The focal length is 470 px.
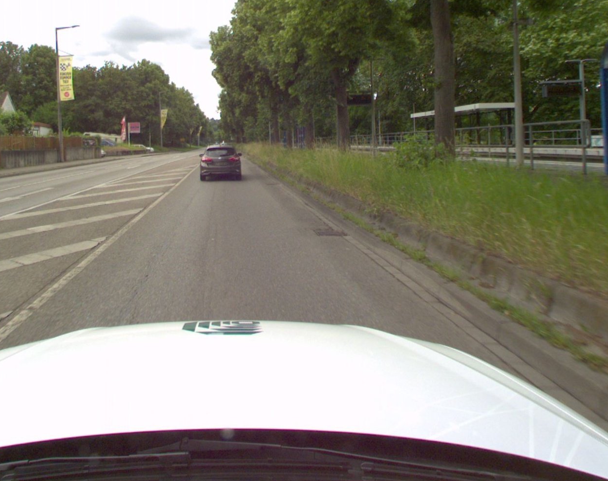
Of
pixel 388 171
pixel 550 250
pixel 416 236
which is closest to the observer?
pixel 550 250

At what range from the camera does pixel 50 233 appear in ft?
25.5

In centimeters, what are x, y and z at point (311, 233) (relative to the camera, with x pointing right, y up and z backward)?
(6, 13, -825)

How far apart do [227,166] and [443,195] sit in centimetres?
1279

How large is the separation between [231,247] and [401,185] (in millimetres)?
2663

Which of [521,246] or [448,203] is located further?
[448,203]

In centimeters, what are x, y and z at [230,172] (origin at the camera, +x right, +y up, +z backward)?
(-303, 265, -1891)

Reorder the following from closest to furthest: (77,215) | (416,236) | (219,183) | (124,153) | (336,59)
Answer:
(416,236) → (77,215) → (336,59) → (219,183) → (124,153)

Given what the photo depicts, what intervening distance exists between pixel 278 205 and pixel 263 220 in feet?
6.94

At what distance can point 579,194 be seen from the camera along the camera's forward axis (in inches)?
225

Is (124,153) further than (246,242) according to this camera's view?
Yes

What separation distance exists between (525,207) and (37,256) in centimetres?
578

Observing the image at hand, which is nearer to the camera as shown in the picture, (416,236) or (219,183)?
(416,236)

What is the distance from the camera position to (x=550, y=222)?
492cm

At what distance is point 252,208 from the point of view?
36.7ft

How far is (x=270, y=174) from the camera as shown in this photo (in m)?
21.9

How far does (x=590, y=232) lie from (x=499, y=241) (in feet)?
3.45

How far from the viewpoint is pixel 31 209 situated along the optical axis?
10.4 meters

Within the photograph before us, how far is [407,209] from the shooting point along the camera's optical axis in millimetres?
7352

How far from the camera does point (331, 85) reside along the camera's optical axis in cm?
1844

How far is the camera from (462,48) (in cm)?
3386

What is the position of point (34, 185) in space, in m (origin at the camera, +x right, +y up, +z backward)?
(-10.70, 1.99, -17.22)

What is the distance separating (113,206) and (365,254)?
23.5 feet
